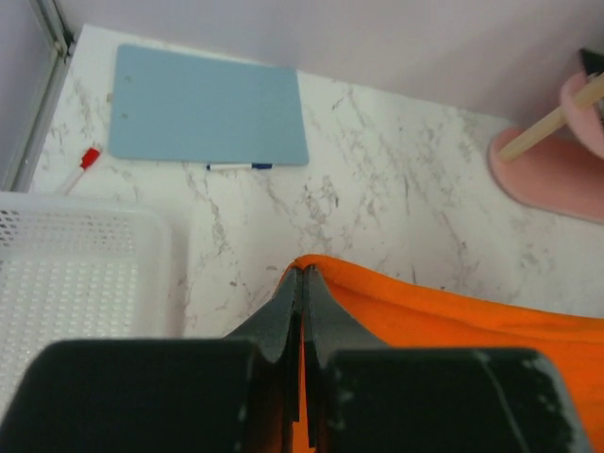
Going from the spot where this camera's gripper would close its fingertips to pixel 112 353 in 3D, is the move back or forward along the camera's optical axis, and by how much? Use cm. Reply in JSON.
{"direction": "back", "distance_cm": 11.6}

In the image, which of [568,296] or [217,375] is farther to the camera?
[568,296]

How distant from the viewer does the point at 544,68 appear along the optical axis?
694 millimetres

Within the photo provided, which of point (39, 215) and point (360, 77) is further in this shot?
point (360, 77)

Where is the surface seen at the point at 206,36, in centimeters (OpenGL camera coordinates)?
(-17.6, 33.4, -63.8)

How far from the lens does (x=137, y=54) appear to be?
618 millimetres

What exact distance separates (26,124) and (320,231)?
0.489 m

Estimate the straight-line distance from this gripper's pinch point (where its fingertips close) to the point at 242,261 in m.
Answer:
0.413

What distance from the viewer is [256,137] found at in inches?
24.59

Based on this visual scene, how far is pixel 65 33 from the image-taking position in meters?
0.616

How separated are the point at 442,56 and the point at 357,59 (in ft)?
0.507

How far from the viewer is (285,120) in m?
0.656

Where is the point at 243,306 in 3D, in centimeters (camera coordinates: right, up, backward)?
(-9.2, -11.1, -52.8)

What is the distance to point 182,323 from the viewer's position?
0.498 metres

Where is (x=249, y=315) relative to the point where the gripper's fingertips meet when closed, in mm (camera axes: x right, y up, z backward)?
(-80, -106, -377)

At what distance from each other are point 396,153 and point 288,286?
63.4cm

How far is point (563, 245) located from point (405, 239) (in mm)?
362

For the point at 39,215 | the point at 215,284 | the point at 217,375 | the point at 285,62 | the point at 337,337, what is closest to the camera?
the point at 217,375

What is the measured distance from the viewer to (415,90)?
0.750 m

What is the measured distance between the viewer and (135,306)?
19.29 inches

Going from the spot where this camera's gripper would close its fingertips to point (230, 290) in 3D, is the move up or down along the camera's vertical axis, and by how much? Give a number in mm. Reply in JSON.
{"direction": "down", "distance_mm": 70}

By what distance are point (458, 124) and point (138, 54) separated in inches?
24.80

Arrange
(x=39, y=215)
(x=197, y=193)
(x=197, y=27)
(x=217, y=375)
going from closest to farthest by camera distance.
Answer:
(x=217, y=375) < (x=39, y=215) < (x=197, y=193) < (x=197, y=27)

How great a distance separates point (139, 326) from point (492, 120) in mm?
802

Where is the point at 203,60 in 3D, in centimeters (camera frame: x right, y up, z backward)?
(-18.4, 29.7, -65.2)

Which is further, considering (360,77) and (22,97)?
(360,77)

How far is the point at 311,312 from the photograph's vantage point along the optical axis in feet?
0.308
